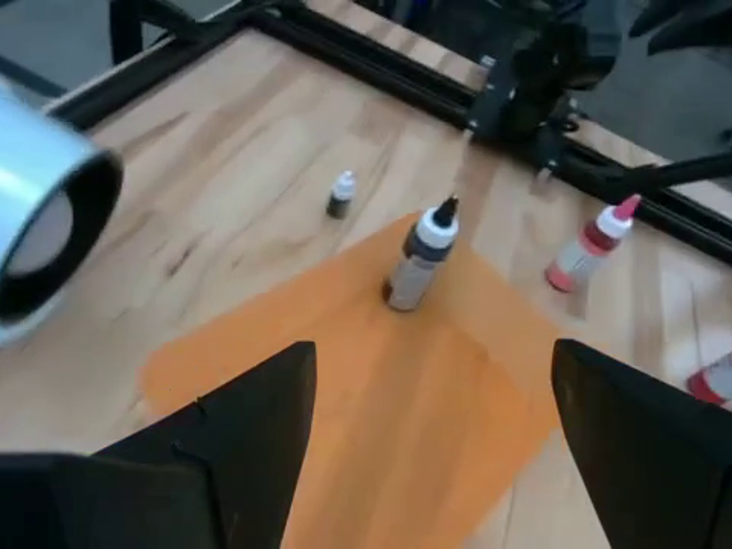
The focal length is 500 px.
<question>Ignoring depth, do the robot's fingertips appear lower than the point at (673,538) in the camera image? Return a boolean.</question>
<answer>False</answer>
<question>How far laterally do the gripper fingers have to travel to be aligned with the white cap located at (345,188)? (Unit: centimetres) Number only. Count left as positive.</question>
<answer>5.5</answer>
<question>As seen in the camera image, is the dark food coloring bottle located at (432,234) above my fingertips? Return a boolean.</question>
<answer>True</answer>
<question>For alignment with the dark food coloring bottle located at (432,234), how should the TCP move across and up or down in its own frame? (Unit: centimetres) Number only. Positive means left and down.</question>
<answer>(-1.6, 3.5)</answer>
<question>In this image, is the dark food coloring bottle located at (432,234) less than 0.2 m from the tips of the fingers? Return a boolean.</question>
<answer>False</answer>
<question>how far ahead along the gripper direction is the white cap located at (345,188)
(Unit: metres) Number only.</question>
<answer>0.347</answer>
